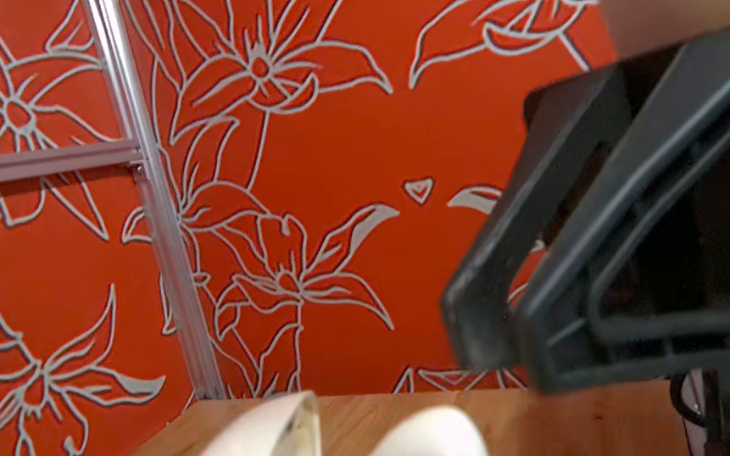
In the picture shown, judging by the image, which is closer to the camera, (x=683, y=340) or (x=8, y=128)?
(x=683, y=340)

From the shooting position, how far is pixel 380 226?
2.727ft

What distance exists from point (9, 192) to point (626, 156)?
817 mm

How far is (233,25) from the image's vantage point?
0.860m

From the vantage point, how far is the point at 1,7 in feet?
2.564

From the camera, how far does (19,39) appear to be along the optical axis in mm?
799

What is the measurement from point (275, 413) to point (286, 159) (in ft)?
2.618

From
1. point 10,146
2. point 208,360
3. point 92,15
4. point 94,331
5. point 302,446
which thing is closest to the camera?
point 302,446

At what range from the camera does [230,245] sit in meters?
0.939

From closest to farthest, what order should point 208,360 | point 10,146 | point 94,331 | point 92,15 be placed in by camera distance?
point 10,146
point 94,331
point 92,15
point 208,360

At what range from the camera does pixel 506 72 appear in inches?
28.60

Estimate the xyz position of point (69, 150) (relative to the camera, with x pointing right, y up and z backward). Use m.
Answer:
(-0.404, 0.096, -0.818)

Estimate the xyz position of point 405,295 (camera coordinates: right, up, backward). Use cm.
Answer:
(6.3, -9.5, -83.6)

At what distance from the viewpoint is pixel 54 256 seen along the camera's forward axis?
2.606 ft

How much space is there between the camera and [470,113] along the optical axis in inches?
29.57

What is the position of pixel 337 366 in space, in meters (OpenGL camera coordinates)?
(-0.041, -0.211, -0.907)

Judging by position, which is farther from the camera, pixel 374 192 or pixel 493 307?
pixel 374 192

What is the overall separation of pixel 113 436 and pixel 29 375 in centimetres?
15.2

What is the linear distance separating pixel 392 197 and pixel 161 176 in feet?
1.294

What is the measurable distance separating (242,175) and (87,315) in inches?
11.56

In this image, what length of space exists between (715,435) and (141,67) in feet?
2.926

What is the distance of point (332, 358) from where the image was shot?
2.974 ft
